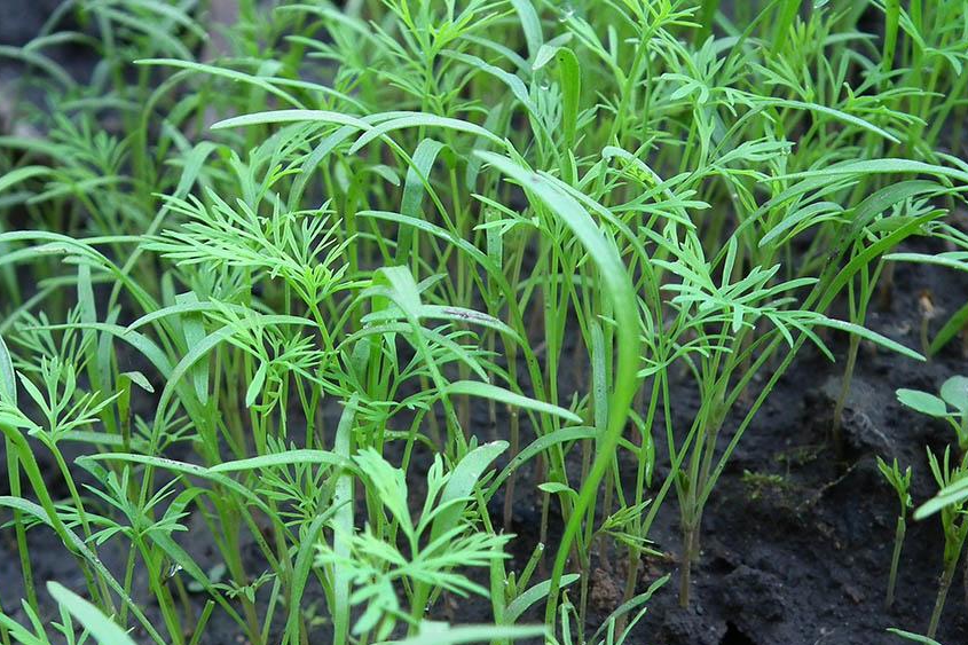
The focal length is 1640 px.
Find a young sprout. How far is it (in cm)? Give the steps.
Location: (902, 517)
Endpoints: (888, 608), (896, 459)
Apparent size = √((896 - 888)² + (608 - 459)²) = 149 px
Physical size ≈ 2.7 cm
Depth = focal length × physical size / apparent size = 1640 × 2.7 / 149 = 29.7 cm
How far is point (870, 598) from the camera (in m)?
0.320
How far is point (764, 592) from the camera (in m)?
0.320
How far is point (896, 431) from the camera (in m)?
0.336
